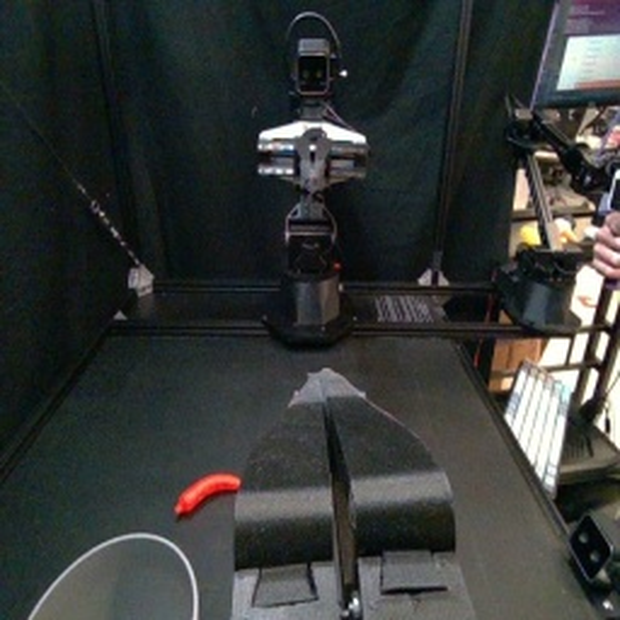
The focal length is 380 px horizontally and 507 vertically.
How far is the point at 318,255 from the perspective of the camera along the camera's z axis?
2.591ft

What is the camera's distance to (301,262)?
0.80 meters

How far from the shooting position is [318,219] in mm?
777

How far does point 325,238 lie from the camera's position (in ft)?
2.56
